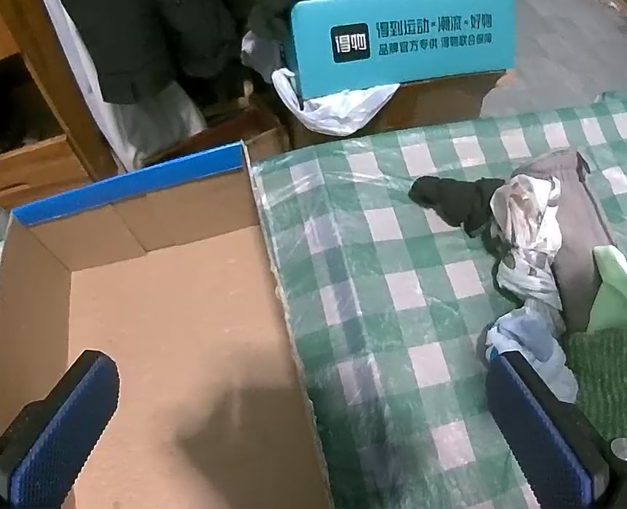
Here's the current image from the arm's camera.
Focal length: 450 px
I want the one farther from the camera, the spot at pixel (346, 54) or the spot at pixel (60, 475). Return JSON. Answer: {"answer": "spot at pixel (346, 54)"}
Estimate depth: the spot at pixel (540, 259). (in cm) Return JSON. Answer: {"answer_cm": 34.4}
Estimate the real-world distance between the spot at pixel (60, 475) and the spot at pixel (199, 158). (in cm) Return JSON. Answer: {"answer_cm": 29.2}
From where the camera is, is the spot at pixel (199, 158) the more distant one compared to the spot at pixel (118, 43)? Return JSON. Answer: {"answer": false}
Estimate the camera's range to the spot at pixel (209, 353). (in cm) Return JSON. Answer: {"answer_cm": 37.1}
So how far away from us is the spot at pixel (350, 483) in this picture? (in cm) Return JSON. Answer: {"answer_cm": 30.1}
